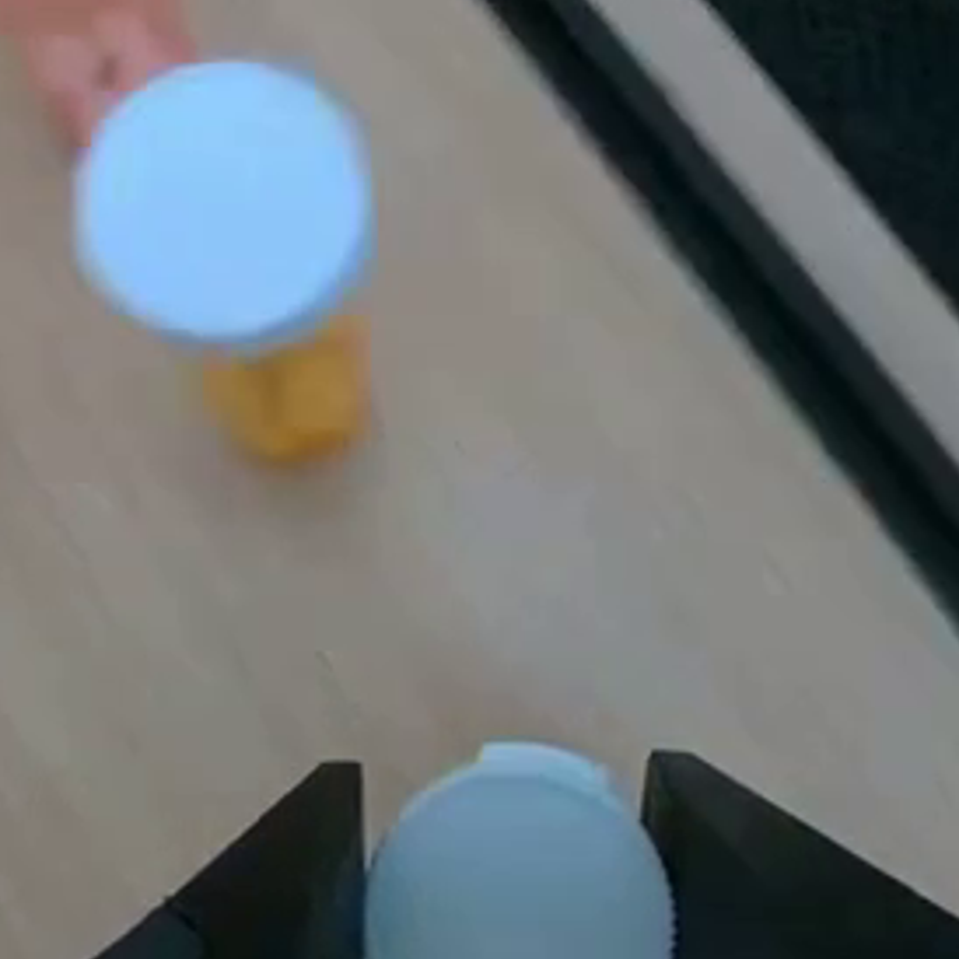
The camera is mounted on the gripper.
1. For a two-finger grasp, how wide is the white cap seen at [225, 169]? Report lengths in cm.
2.7 centimetres
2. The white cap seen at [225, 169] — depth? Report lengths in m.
0.104 metres
